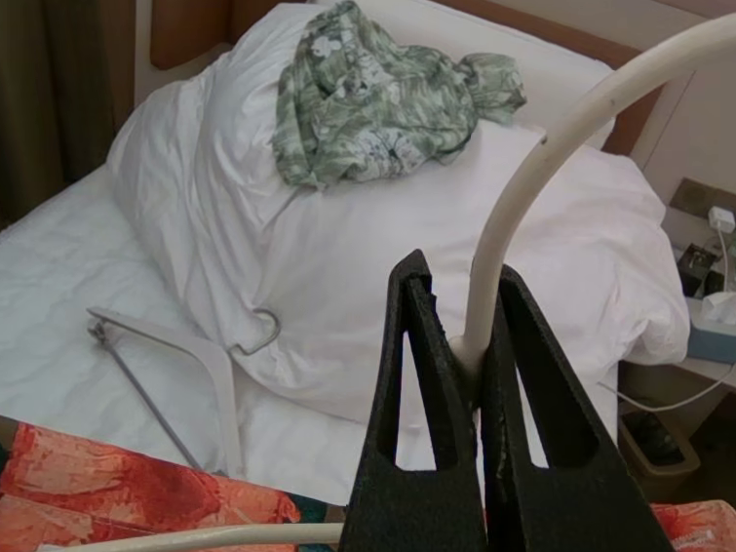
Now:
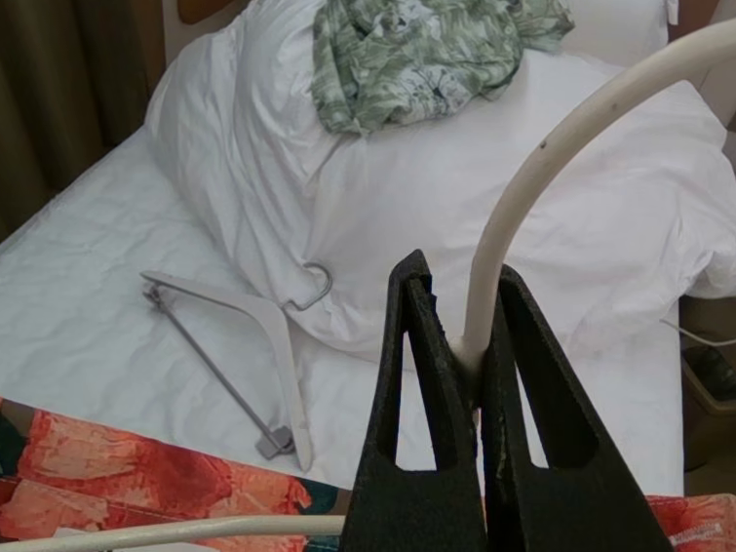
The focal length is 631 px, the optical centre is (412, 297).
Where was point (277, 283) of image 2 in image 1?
[225, 326]
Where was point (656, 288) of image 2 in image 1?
[594, 351]
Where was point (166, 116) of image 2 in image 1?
[128, 156]
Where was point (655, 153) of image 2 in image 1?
[597, 224]
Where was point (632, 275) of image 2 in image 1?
[571, 337]
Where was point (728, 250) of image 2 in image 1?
[663, 319]
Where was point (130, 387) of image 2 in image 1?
[64, 423]
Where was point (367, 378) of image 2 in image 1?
[309, 423]
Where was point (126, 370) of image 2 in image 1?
[62, 405]
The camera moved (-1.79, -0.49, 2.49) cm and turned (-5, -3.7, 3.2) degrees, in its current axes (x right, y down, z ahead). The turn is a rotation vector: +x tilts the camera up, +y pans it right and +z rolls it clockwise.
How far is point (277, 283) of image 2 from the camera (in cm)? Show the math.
Match in image 1: (225, 326)
Lens distortion: small
With the camera's turn undone = (225, 326) rotated by (5, 3.7, -3.2) degrees = (269, 280)
Parallax in x = 269 − 277 = -8 px, too small to triangulate
Estimated depth ≈ 101.1 cm
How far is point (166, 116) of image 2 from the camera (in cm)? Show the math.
Match in image 1: (128, 156)
Lens distortion: small
With the camera's turn undone = (128, 156) rotated by (5, 3.7, -3.2) degrees = (161, 117)
Parallax in x = 161 − 166 = -5 px, too small to triangulate
Estimated depth ≈ 118.7 cm
